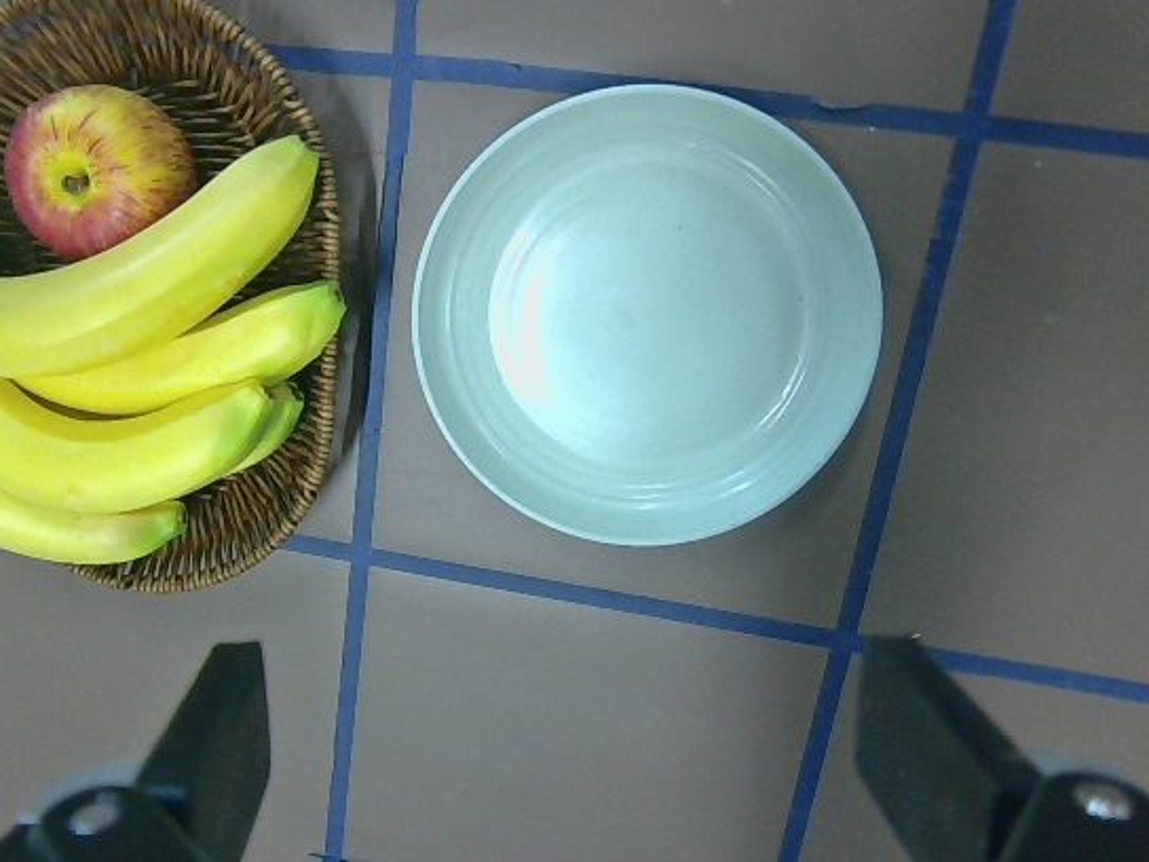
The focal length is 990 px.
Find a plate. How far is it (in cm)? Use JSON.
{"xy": [649, 290], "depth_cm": 43.1}
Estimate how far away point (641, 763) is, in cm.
50.3
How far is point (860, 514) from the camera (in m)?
0.449
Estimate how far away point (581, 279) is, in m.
0.434
